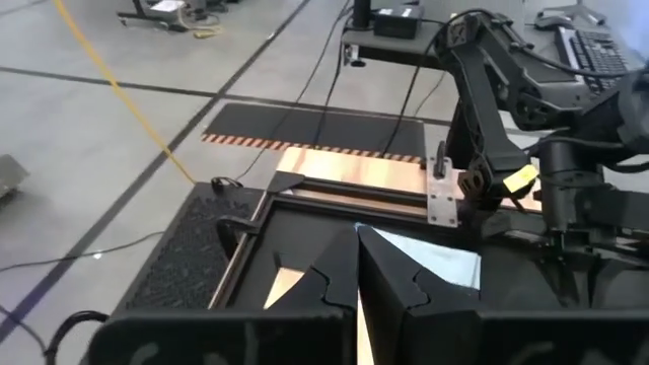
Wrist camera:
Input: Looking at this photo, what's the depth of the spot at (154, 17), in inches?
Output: 138.6 in.
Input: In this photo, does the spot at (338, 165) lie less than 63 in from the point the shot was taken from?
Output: Yes.
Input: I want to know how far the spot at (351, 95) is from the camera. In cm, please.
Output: 239.6 cm.
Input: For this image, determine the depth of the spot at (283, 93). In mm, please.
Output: 2468 mm.
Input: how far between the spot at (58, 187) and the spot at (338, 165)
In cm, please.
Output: 186.3 cm.
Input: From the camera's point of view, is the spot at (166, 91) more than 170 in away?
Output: No.
